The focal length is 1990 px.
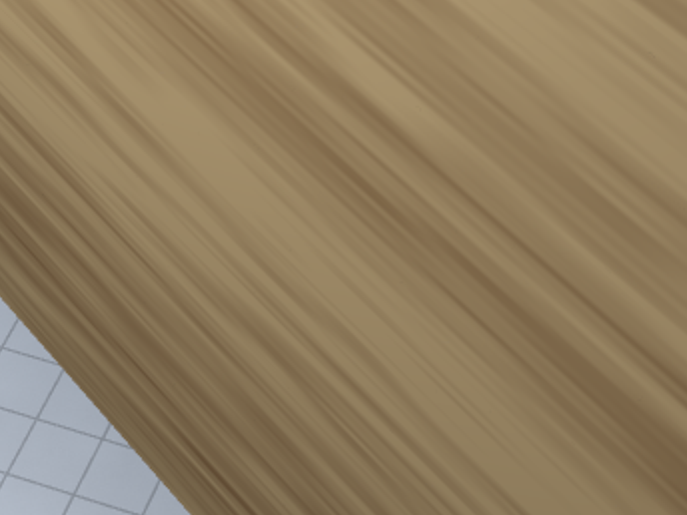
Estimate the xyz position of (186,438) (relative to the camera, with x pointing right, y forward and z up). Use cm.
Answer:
(-4.6, 58.4, -5.3)

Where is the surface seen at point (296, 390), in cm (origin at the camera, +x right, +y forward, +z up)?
(-1.2, 50.2, -3.3)

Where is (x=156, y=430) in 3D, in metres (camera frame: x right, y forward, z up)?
(-0.056, 0.602, -0.052)

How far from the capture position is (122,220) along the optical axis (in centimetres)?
54.4

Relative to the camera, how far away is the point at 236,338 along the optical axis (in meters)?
0.518

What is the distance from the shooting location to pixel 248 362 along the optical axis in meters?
0.519

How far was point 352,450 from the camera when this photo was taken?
0.492 meters

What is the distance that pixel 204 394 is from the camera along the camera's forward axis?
1.822 feet

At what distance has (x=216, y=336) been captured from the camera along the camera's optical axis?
52.8cm

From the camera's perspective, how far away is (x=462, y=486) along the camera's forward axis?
0.452 m

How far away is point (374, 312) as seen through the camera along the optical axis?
44.7 centimetres

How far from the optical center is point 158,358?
22.50 inches
